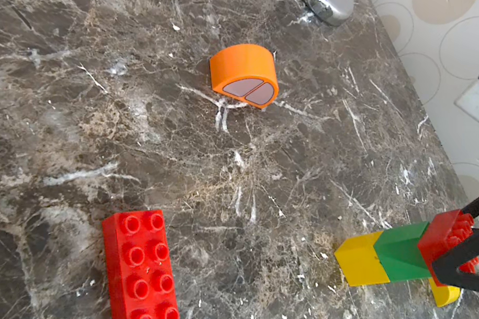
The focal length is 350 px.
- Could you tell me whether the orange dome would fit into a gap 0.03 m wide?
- no
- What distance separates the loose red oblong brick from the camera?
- about 0.191 m
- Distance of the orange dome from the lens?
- about 0.295 m
